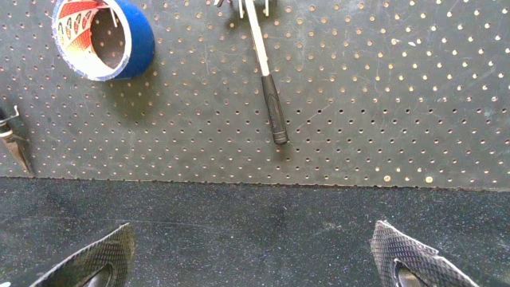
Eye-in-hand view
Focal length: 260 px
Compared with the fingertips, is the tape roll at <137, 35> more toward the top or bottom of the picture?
The tape roll at <137, 35> is nearer the top of the picture than the fingertips.

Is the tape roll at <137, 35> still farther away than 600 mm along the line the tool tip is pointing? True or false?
false

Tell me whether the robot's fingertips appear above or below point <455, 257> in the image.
In the image, the robot's fingertips are above point <455, 257>.

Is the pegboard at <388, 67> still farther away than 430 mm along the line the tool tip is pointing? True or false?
false

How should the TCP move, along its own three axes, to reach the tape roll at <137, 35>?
Using the gripper's own axes, the move from the fingertips to the tape roll at <137, 35> is 0.133 m left, 0.045 m up and 0.236 m forward.

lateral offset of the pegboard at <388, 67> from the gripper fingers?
The side-to-side move that centers the gripper on the pegboard at <388, 67> is 0.147 m right.

